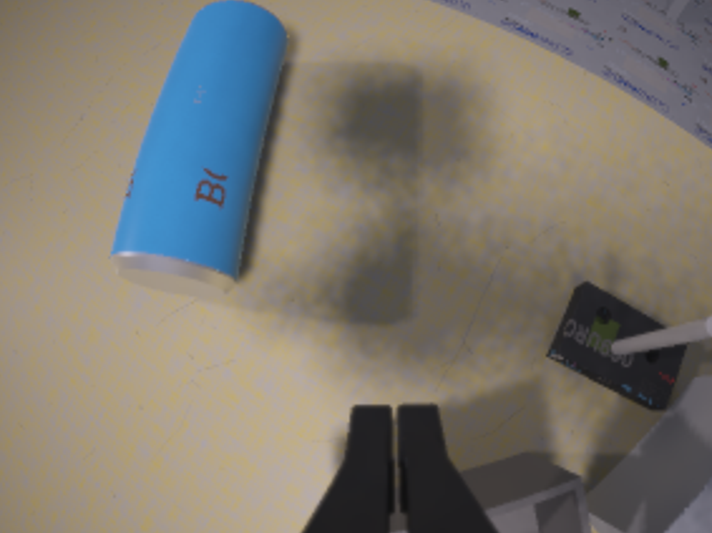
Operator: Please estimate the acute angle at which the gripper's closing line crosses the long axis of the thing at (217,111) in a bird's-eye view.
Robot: 85 degrees.
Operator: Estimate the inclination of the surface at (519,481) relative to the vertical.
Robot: 0 degrees.
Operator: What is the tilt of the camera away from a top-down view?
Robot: 16 degrees.
